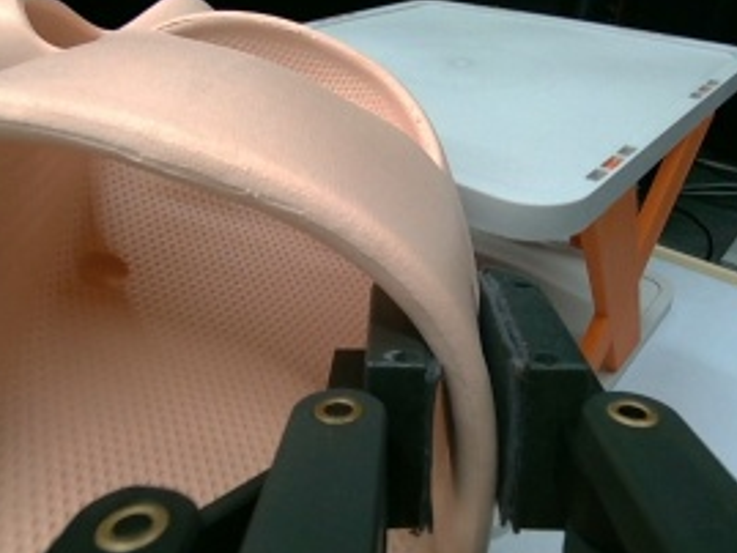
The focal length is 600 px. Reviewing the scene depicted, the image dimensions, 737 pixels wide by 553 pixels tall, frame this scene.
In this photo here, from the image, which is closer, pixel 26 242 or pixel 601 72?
pixel 26 242

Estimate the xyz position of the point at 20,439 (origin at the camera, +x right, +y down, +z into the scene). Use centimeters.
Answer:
(-7.7, 3.6, 13.5)

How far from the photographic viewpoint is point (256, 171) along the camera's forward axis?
7.1 cm

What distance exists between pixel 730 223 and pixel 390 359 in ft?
6.879

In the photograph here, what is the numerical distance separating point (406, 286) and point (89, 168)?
0.409 ft

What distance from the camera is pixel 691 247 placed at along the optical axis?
5.621 ft

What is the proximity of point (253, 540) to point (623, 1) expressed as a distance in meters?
2.036

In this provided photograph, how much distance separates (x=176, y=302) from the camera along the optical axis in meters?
0.177

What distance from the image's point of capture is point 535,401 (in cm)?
7.4

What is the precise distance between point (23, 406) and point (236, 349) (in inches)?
2.18

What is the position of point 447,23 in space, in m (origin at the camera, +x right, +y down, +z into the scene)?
(0.053, -0.169, 0.392)

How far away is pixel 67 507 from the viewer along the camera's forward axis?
124 mm

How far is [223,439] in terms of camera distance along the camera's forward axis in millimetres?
159

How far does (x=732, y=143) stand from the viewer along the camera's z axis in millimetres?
2051

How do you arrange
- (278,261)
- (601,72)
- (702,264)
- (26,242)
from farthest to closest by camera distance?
(702,264), (601,72), (278,261), (26,242)

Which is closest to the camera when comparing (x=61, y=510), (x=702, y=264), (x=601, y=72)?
(x=61, y=510)

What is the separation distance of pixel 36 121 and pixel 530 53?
30.4 cm

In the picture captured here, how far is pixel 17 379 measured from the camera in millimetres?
144

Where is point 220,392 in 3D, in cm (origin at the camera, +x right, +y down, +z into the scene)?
(-4.1, 3.3, 16.9)

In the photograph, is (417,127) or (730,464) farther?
(730,464)

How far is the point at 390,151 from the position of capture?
9.4 cm

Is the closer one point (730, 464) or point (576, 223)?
point (576, 223)
